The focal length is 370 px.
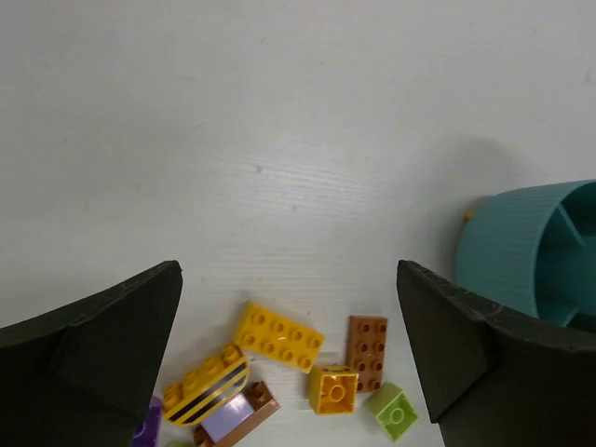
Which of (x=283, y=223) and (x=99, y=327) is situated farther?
(x=283, y=223)

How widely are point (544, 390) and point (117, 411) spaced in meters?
0.103

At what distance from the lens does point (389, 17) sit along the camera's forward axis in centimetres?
32.8

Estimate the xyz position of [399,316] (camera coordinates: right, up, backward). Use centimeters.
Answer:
(9.0, -7.9, -32.8)

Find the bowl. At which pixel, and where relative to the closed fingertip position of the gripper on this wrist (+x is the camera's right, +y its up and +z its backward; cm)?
[521, 251], offset (16.8, -0.1, -11.6)

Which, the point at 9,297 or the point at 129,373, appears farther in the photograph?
the point at 9,297

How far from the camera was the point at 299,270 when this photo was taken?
0.973 ft

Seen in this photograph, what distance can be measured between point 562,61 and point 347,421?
0.443 metres

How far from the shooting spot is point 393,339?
32.6 cm

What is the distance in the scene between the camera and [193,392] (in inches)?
9.40

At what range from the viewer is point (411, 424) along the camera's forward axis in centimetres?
30.6

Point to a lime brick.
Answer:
(391, 411)

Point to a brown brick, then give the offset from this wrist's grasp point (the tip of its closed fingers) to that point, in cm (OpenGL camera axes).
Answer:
(367, 351), offset (6.2, -8.6, -15.5)

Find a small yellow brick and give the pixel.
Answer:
(332, 388)

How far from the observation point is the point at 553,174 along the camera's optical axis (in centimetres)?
39.6

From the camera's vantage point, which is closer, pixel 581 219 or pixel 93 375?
pixel 93 375

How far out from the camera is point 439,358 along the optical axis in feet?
0.349

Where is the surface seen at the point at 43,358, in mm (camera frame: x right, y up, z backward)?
(-51, -26, -72)

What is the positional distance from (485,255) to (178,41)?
29.1 centimetres

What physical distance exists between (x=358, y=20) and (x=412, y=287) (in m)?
0.276

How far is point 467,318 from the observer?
0.088 metres
